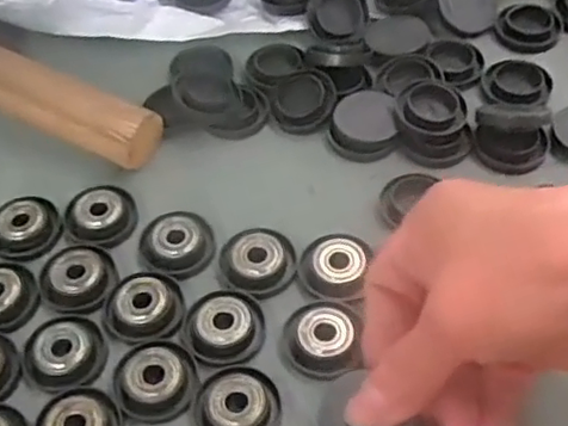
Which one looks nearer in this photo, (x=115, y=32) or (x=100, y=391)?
(x=100, y=391)

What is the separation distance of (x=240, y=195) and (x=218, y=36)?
4.35 inches

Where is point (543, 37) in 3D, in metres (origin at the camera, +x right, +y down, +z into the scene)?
(0.133, -0.089, 0.390)

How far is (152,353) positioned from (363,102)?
16.1cm

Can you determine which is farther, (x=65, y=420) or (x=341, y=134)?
(x=341, y=134)

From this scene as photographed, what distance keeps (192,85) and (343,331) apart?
0.15 metres

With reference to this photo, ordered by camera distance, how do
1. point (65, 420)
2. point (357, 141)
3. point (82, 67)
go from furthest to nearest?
point (82, 67) → point (357, 141) → point (65, 420)

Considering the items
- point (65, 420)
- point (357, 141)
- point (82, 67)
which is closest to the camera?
point (65, 420)

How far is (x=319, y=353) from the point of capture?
0.918 feet

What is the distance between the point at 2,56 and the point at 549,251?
26.7 centimetres

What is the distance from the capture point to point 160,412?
10.65 inches

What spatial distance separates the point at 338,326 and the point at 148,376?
0.07 m

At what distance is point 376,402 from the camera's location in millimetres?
247

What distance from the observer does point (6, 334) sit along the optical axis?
0.959ft

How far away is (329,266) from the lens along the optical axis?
301 millimetres

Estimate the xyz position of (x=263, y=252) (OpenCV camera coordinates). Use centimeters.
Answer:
(-0.9, 1.7, 30.7)

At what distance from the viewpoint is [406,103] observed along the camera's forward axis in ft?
1.12

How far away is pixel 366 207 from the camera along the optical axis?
328 mm

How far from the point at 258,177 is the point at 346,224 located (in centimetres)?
5.1

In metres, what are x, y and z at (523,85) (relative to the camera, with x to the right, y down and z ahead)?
(0.116, -0.061, 0.366)

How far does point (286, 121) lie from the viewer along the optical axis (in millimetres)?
365

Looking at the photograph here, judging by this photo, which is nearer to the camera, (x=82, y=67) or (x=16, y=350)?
(x=16, y=350)

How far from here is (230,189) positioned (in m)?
0.34
